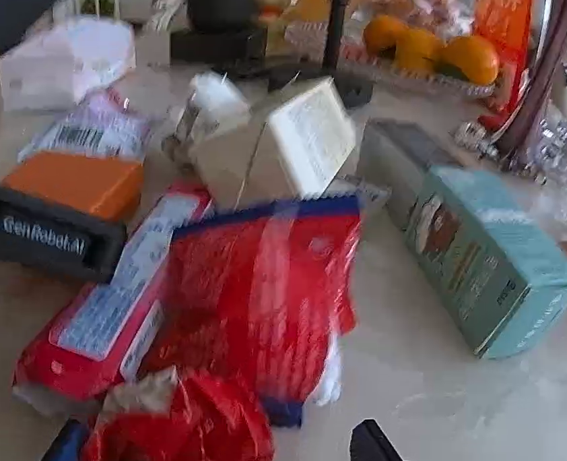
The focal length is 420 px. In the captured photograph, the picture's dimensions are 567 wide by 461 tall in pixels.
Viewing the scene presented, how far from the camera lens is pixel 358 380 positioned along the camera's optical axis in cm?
15.2

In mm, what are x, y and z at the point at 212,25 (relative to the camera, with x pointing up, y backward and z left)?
(258, -462, 76)

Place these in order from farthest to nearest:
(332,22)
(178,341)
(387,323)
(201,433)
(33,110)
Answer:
(332,22)
(33,110)
(387,323)
(178,341)
(201,433)

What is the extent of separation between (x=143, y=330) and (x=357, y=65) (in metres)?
0.42

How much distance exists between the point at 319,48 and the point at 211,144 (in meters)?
0.37

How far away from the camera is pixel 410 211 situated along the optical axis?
0.23m

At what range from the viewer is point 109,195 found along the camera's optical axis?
179mm

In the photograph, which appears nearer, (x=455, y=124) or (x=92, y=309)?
(x=92, y=309)

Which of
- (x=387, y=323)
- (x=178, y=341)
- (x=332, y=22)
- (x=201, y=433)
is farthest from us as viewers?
(x=332, y=22)

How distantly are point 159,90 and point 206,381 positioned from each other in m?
0.35

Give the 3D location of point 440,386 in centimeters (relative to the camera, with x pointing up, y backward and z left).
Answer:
(-6.1, -15.4, -6.7)

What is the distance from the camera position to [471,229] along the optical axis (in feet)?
0.57

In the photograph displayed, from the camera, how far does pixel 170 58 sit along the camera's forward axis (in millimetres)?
486

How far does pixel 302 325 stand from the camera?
122 mm

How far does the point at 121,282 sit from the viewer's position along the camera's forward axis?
138mm

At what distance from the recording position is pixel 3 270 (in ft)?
0.56

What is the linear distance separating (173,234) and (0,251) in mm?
75

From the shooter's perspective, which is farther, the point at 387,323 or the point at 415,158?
the point at 415,158

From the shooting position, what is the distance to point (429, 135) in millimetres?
262

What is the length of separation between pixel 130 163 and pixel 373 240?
0.14 m

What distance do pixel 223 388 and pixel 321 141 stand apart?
0.14 m

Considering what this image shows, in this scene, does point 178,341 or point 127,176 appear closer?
point 178,341

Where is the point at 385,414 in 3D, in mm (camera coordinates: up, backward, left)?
(-66, -141, -40)
